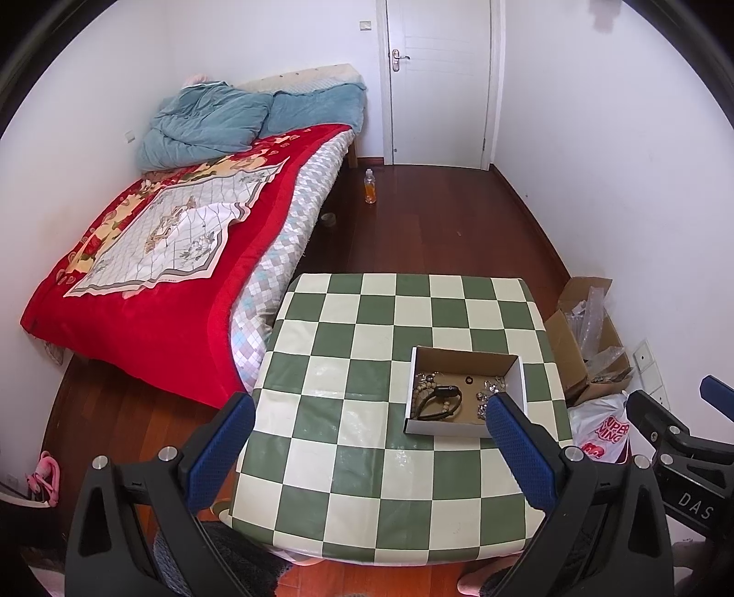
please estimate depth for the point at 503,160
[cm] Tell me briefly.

Around 184.8 cm.

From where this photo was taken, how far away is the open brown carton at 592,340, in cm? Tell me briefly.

Depth: 82.6 cm.

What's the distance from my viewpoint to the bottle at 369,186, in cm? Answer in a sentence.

The camera is 167.3 cm from the bottle at 369,186.

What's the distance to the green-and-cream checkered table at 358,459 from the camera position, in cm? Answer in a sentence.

The depth is 38.7 cm.

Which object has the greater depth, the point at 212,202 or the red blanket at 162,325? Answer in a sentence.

It's the point at 212,202.

